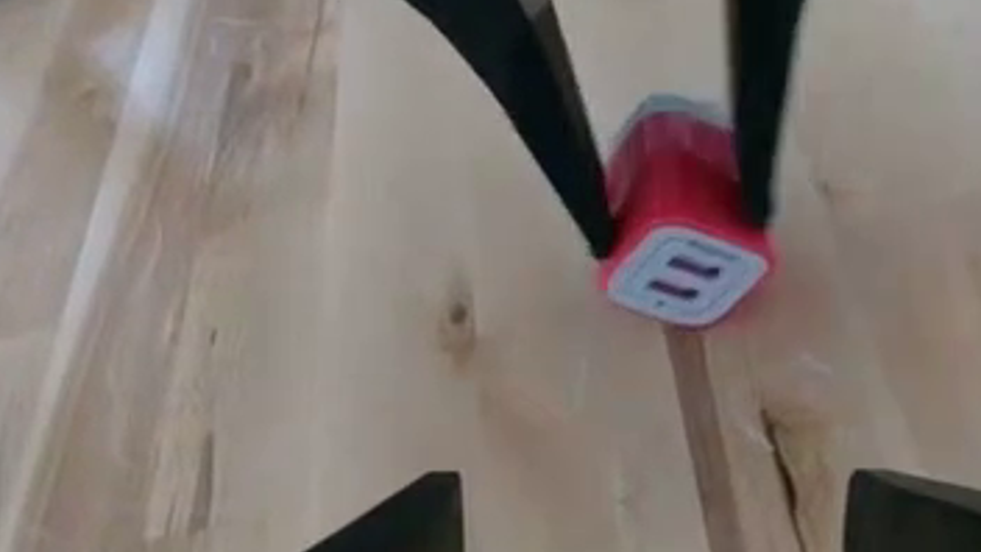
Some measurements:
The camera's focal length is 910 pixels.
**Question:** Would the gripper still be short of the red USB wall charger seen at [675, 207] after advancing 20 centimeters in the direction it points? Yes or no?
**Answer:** No

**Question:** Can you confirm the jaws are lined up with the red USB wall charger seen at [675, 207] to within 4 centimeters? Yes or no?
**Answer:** Yes

